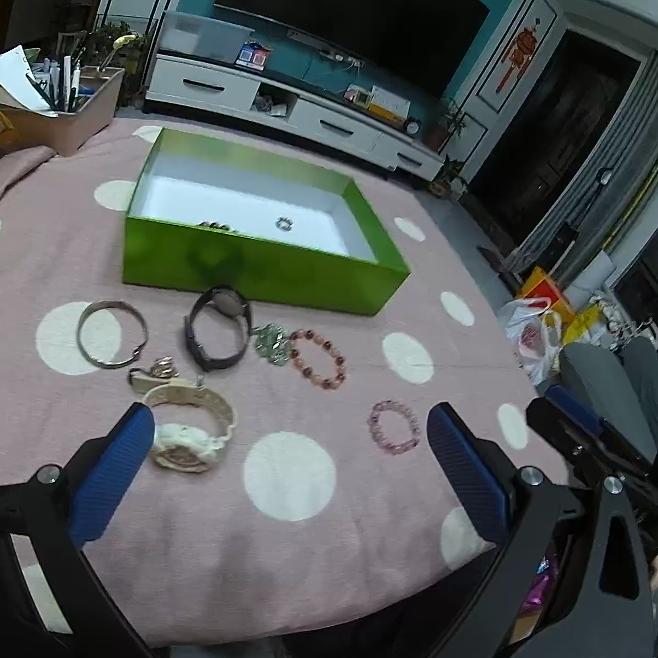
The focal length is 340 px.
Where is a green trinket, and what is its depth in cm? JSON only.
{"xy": [270, 342], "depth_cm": 29.0}
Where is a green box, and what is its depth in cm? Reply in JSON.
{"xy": [257, 269], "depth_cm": 29.3}
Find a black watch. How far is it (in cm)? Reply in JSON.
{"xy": [217, 330], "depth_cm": 28.6}
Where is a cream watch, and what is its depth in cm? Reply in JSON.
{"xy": [194, 430], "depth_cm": 18.1}
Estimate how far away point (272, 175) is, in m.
0.43
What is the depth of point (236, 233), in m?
0.26
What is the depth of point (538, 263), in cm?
177.9
